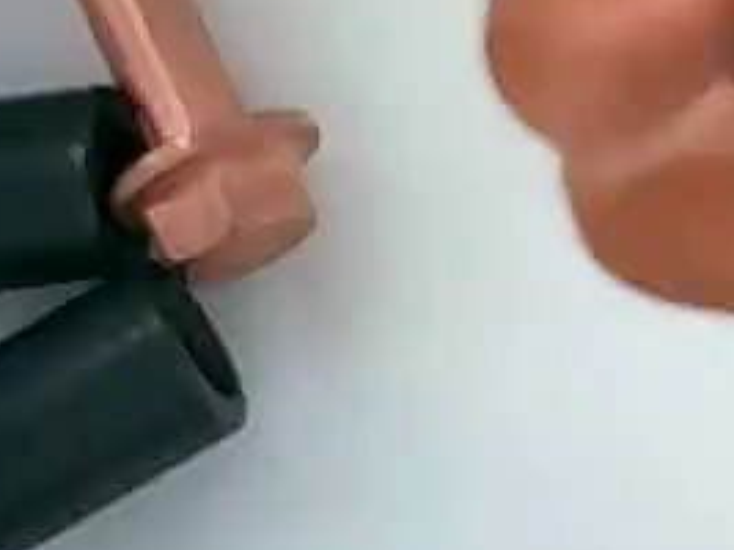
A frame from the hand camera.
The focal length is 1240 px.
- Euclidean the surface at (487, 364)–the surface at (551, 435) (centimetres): 2.1
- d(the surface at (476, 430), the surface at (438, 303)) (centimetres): 2.9
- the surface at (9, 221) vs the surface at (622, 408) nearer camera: surface at (9, 221)
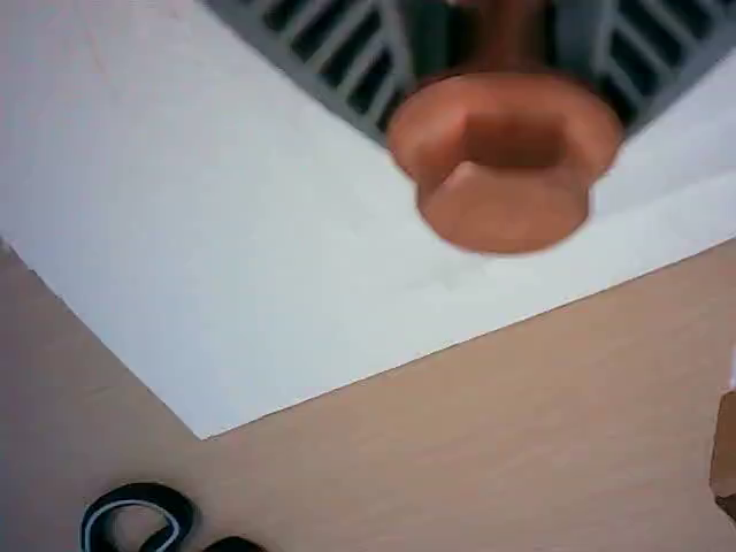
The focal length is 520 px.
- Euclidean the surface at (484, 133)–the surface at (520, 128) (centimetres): 0.5
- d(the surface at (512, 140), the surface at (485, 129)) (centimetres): 0.4
